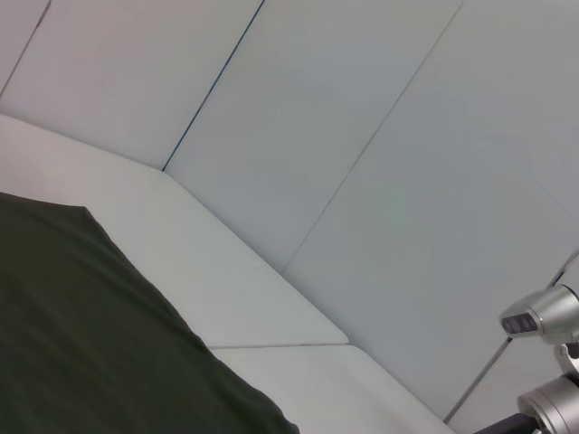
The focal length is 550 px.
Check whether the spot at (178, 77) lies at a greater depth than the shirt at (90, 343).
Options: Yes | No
Yes
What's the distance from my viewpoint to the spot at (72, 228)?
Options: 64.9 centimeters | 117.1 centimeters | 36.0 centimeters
64.9 centimeters
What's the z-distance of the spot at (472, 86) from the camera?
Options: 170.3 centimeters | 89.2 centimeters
89.2 centimeters
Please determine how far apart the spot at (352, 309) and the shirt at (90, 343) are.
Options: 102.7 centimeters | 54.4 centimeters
54.4 centimeters
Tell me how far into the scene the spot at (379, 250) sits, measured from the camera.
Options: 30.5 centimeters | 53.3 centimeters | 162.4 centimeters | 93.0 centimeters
93.0 centimeters
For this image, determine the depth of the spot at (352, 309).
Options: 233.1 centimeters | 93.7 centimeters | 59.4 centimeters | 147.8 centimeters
93.7 centimeters
